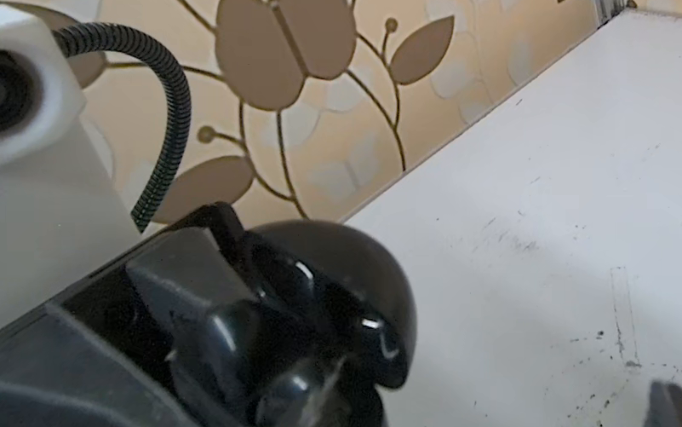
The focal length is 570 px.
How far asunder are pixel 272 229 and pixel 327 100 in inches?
21.95

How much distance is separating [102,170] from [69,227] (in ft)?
0.056

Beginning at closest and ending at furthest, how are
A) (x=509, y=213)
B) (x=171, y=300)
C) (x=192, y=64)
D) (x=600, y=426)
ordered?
(x=171, y=300)
(x=600, y=426)
(x=509, y=213)
(x=192, y=64)

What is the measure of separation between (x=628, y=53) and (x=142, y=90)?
0.551 metres

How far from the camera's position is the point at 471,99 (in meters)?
0.763

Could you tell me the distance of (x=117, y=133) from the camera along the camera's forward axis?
604 mm

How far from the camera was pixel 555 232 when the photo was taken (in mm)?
498

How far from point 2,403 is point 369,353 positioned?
0.300ft

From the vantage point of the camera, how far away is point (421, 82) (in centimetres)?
72.0

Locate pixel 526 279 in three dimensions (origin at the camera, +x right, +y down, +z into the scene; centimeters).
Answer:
(15.6, 5.2, 47.5)

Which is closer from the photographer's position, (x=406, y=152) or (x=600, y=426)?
(x=600, y=426)

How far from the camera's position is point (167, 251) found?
188mm

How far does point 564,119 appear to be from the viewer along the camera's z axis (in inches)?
24.08

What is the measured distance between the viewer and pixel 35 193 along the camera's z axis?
188mm

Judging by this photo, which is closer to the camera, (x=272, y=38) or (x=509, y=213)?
(x=509, y=213)

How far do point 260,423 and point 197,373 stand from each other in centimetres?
2.2

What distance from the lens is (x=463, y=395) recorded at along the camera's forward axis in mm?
431

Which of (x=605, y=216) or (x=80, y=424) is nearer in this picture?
(x=80, y=424)

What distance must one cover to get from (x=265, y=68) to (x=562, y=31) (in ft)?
1.477

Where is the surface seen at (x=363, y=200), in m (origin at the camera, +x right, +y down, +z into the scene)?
(0.035, -0.018, 0.747)

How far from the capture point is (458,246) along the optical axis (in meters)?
0.543

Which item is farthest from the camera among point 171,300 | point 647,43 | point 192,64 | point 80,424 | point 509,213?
point 647,43

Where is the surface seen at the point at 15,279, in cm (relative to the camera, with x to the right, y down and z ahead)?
(-8.6, 1.4, 19.5)
